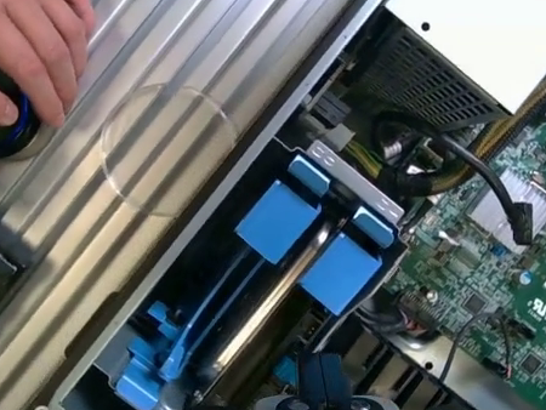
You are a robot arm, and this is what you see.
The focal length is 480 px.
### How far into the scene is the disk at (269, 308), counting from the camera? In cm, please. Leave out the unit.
19

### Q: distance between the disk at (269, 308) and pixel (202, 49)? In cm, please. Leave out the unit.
22

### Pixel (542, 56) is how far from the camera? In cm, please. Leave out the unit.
17

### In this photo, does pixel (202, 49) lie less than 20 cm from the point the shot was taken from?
no

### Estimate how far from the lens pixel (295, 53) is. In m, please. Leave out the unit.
0.34

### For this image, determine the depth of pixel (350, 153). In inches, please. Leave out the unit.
10

